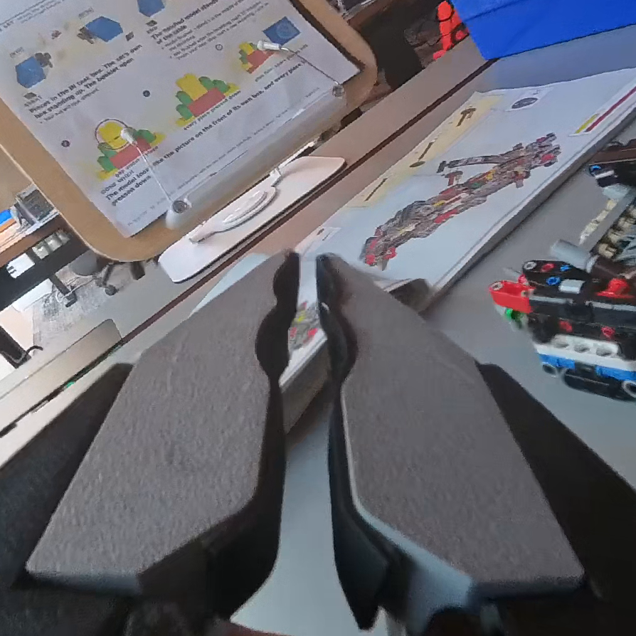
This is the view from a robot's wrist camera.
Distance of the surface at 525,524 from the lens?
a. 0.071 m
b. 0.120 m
a. 0.071 m
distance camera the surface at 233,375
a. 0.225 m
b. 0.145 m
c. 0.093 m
c. 0.093 m
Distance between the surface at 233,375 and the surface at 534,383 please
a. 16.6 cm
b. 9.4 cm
a. 16.6 cm
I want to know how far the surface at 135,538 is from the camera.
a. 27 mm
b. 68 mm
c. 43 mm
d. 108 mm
b. 68 mm
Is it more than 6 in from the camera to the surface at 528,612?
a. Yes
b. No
b. No
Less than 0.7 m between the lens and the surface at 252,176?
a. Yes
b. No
a. Yes
